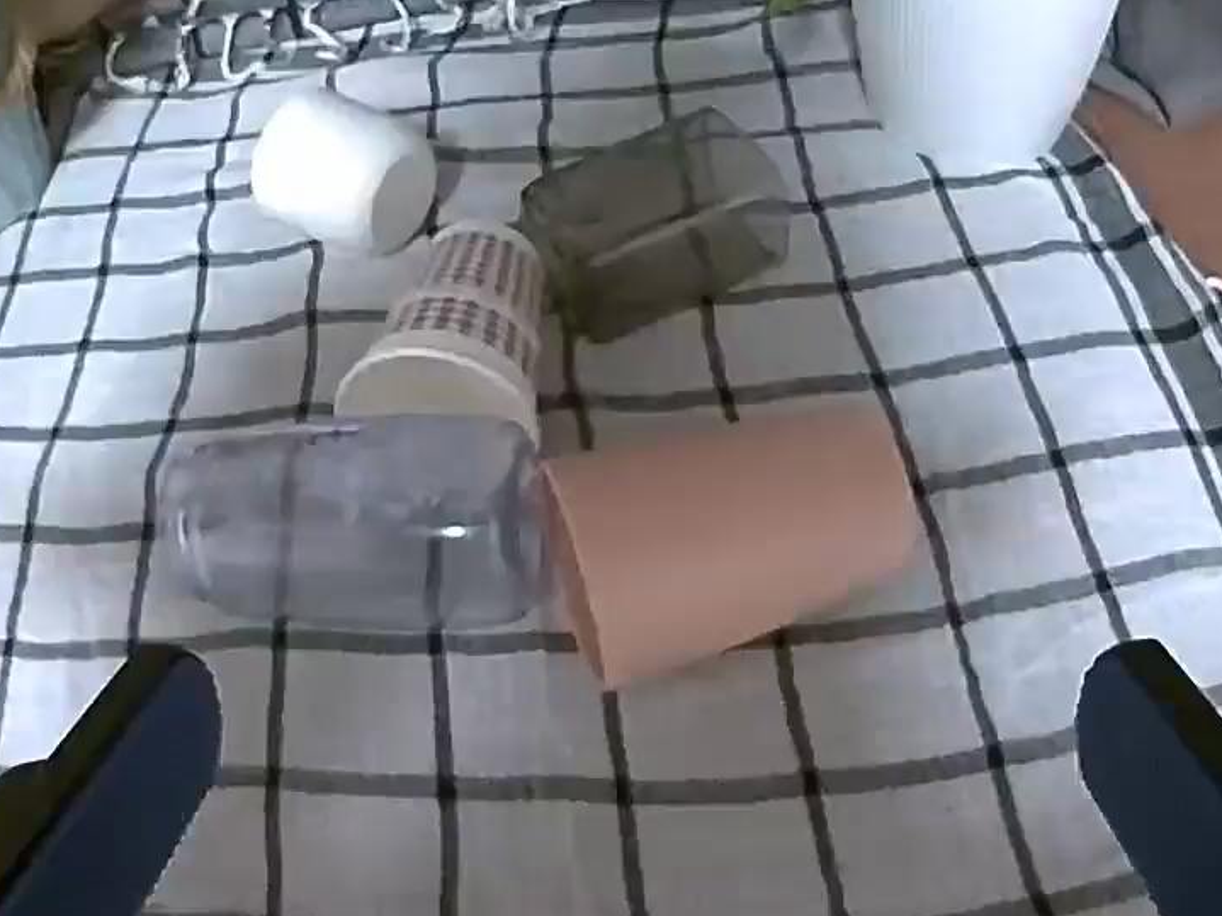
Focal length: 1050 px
Looking at the picture, what's the actual width of the brown paper cup at (x=735, y=551) (centimeters)? Number only. 6.4
How far is the white cup at (x=344, y=169) from the patterned paper cup at (x=454, y=330) (centimeters)? Number only. 13.0
Which has the lower depth value, the checked cloth at (x=463, y=882) or the white plant pot at (x=981, y=16)? checked cloth
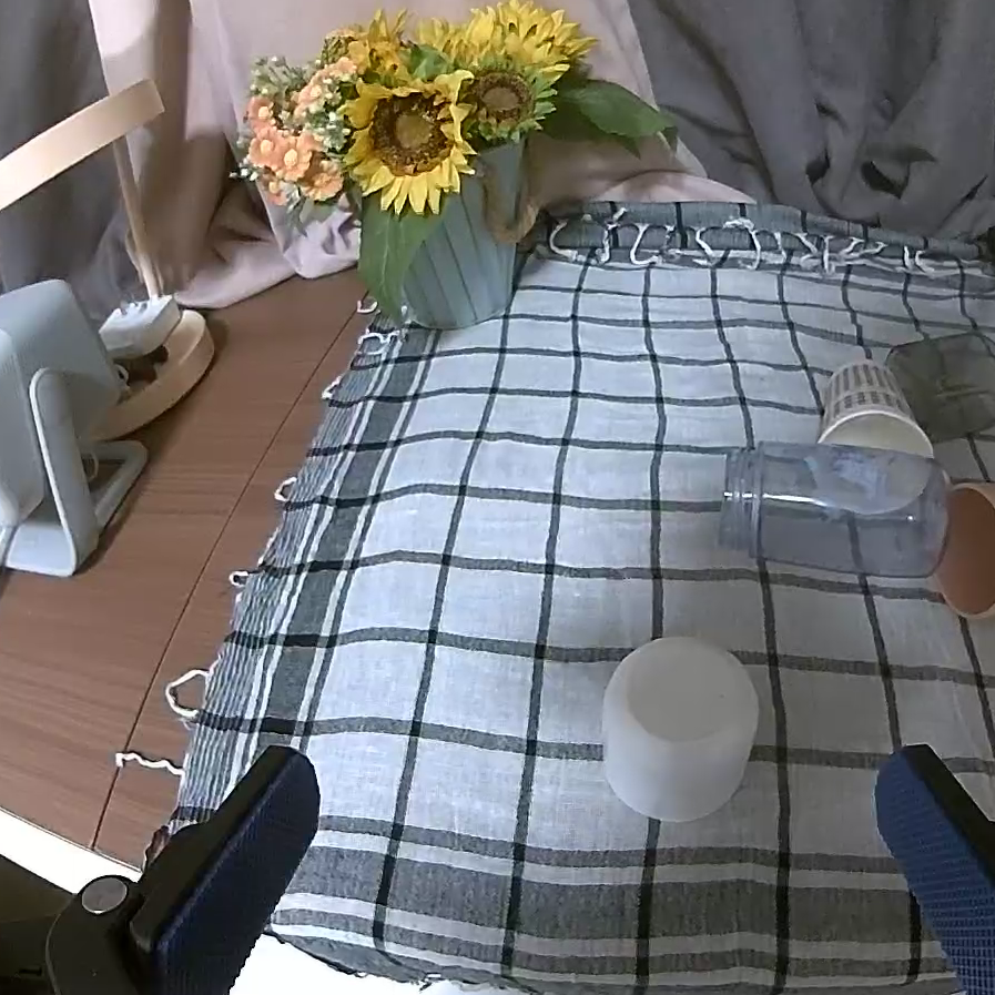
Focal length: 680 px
Looking at the picture, what's the actual width of the white cup at (x=680, y=729) (centimeters)? Number only. 6.1
How far is the round wooden table at (x=51, y=671) from the white cup at (x=680, y=729) (centimeters)? Number only. 41.6
Which has the lower depth value, the round wooden table at (x=51, y=671) or the white cup at (x=680, y=729)? white cup
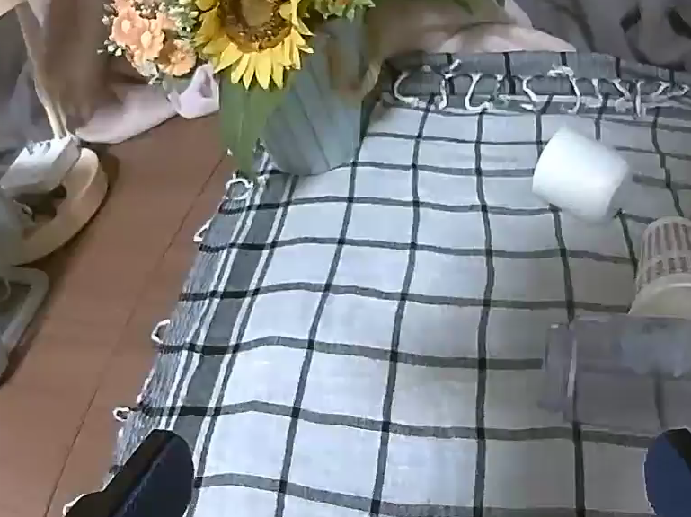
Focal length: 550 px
How far is the patterned paper cup at (x=677, y=266) from the white cup at (x=583, y=176) (centimeters)? Number only. 11.9
Which has the lower depth value, the patterned paper cup at (x=677, y=266) or the white cup at (x=583, y=176)? patterned paper cup
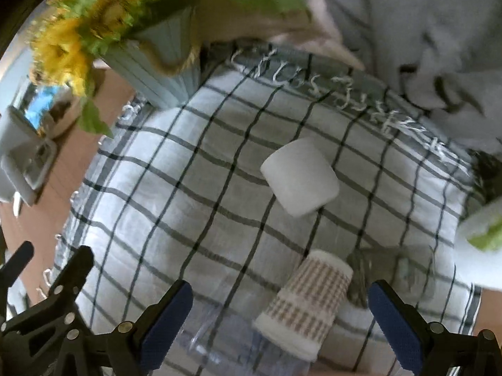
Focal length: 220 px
How far is the checked cloth at (x=206, y=189) from the patterned paper cup at (x=304, y=305) (centimeters)? Number only. 17.4
Which has the lower depth value, the plain white cup at (x=300, y=175) or the checked cloth at (x=206, y=189)? plain white cup
